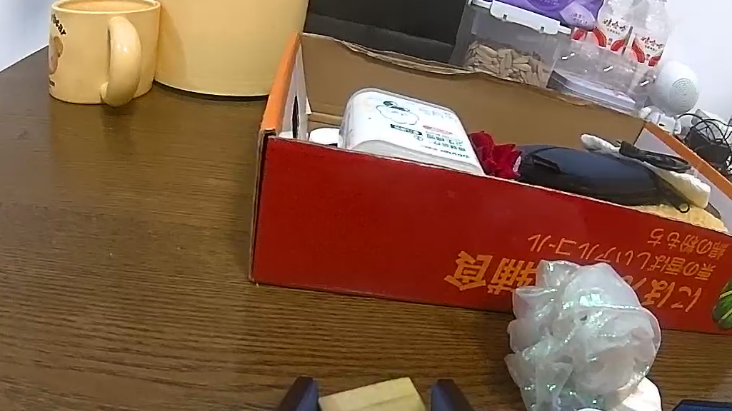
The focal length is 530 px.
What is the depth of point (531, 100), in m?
0.424
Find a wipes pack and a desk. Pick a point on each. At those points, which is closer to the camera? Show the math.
Wipes pack: at (410, 130), depth: about 23.6 cm
Desk: at (24, 247), depth: about 21.4 cm
Compare the depths: 21.4 < 23.6
Answer: desk
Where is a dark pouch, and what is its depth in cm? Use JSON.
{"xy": [588, 169], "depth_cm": 28.7}
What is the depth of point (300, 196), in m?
0.207
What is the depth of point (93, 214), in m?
0.250
